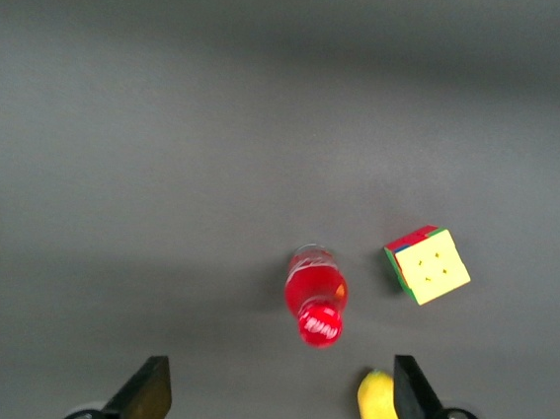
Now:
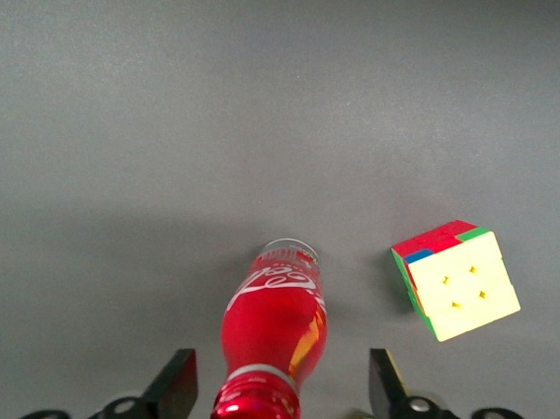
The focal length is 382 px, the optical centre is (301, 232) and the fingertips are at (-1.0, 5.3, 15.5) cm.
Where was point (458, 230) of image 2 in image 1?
[426, 230]
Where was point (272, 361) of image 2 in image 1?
[324, 294]
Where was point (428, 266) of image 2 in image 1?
[408, 254]
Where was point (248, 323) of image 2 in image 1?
[305, 283]
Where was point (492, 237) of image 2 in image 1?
[447, 233]
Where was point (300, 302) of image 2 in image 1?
[332, 273]
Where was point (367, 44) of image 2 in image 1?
[359, 111]
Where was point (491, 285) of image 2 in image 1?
[450, 265]
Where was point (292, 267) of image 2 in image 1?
[322, 258]
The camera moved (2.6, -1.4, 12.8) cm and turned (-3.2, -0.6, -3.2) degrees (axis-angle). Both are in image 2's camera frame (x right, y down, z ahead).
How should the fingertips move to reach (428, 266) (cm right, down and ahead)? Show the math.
Same point in image 1: (408, 254)
Lens distortion: small
Without the rotation = (408, 254) rotated by (3.2, 0.6, 3.2) degrees = (411, 239)
Shift in y = 239 - 266 = -27 px
Pixels from centre = 239 - 232 = 7 px
Depth = (focal length * move down - pixels from centre * move ahead) / shift = (382 * (-1.4) - 7 * 12.8) / (-27) = (-534.8 - 89.6) / (-27) = -624.4 / (-27) = 23.1 cm
Right of the camera = (x - centre x) * depth / focal length = (428 - 301) * 23.1 / 382 = 7.7 cm
Down from the camera = (y - centre y) * depth / focal length = (266 - 232) * 23.1 / 382 = 2.1 cm
Offset = (right, down, depth) - fingertips = (7.7, 2.1, 23.1) - (-1.0, 5.3, 15.5) = (8.7, -3.2, 7.6) cm
Between the fingers? no
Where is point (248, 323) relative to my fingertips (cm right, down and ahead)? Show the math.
Same point in image 1: (305, 283)
Lens distortion: small
Without the rotation = (305, 283) rotated by (3.2, 0.6, 3.2) degrees = (307, 262)
Shift in y = 262 - 323 = -61 px
Pixels from centre = 262 - 232 = 30 px
Depth = (focal length * move down - pixels from centre * move ahead) / shift = (382 * (-1.4) - 30 * 12.8) / (-61) = (-534.8 - 384) / (-61) = -918.8 / (-61) = 15.1 cm
Right of the camera = (x - centre x) * depth / focal length = (248 - 301) * 15.1 / 382 = -2.1 cm
Down from the camera = (y - centre y) * depth / focal length = (323 - 232) * 15.1 / 382 = 3.6 cm
Offset = (right, down, depth) - fingertips = (-2.1, 3.6, 15.1) - (-1.0, 5.3, 15.5) = (-1.1, -1.7, -0.4) cm
Between the fingers? maybe
